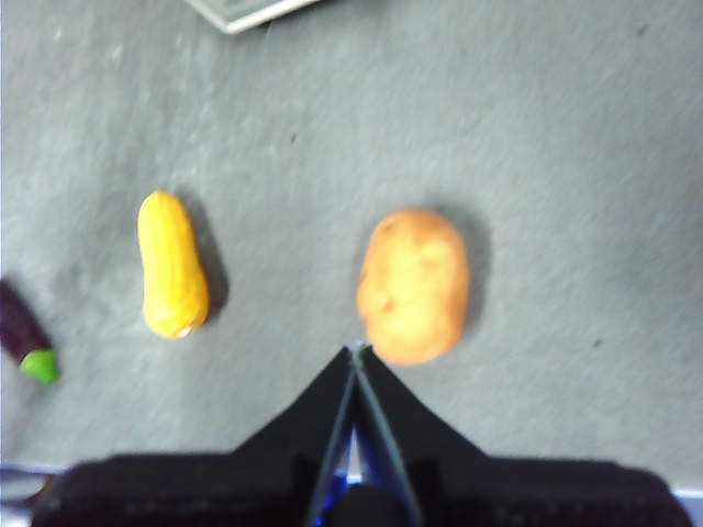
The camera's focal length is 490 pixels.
<question>Between the potato at (414, 286) and the small eggplant at (28, 342), which is further from where the shot was taken?</question>
<answer>the small eggplant</answer>
<question>From where the camera stands, is the spot at pixel (122, 266) or the spot at pixel (522, 443) closer?</question>
<answer>the spot at pixel (522, 443)</answer>
<question>How far away from the viewer does the spot at pixel (56, 400) sit?</question>
<answer>~18.1 in</answer>
<question>I'd like the distance from the camera to the spot at pixel (624, 86).</question>
<answer>~11.4 in</answer>
<question>Depth estimate for the spot at pixel (132, 327), please.</question>
<answer>~17.1 in</answer>
<question>What's the 3D distance the small eggplant at (28, 342) to the potato at (414, 286)?</question>
<answer>~15.8 in</answer>
<question>Could you estimate how far the spot at pixel (428, 399) is from the camera?</question>
<answer>~11.8 in</answer>
<question>How far off is the spot at pixel (102, 227) from whoever took this picture?</question>
<answer>~19.0 in</answer>
